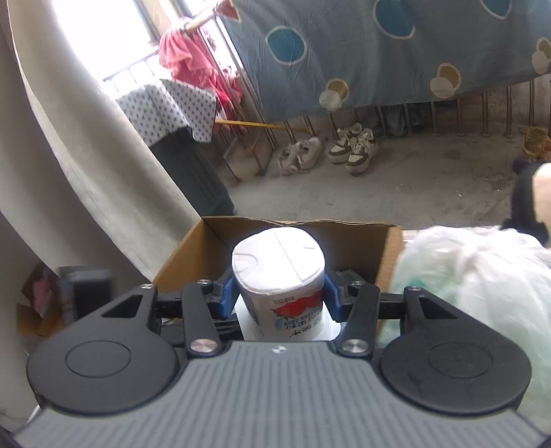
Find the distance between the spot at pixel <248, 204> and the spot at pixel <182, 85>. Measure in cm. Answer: Approx. 74.8cm
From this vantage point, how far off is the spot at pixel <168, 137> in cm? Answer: Approx. 102.5cm
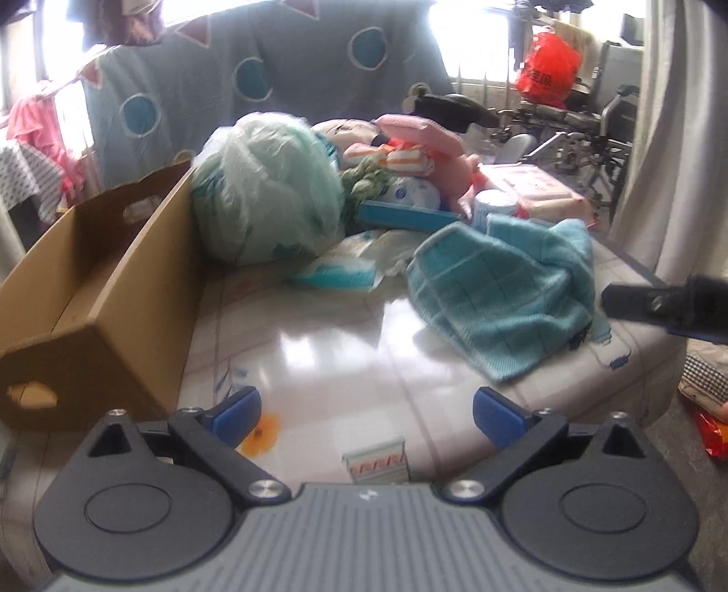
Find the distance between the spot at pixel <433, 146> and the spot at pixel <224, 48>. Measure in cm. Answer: Approx. 145.7cm
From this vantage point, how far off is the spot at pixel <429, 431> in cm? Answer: Approx. 21.2cm
